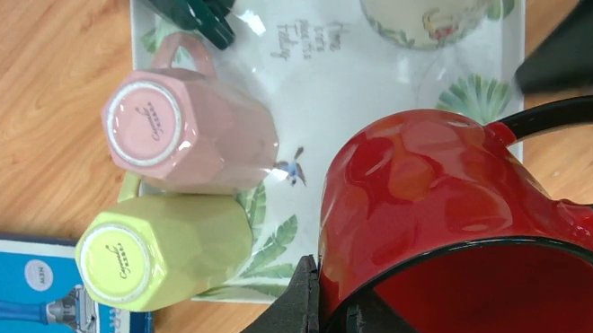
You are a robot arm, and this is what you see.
- Pulling the blue packet at pixel (4, 296) to centre it in the picture: is the leading edge its right or left side?
- Right.
- Does the red mug at pixel (436, 197) miss out on being the more distant of it and the pink mug at pixel (188, 126) from the lens?
- Yes.
- If the arm drove the camera straight at either of the blue packet at pixel (4, 296) or the pink mug at pixel (188, 126) at the same speed, which would leave less time to stop before impact?
- The pink mug.
- From the camera's spot, on which side of the blue packet at pixel (4, 296) should I tell someone to look for the red mug at pixel (436, 197), left or right?
- Right.
- In a frame centered on the red mug at pixel (436, 197) with image x pointing right, is the x coordinate of the pink mug at pixel (188, 126) negative or positive?
- Negative.
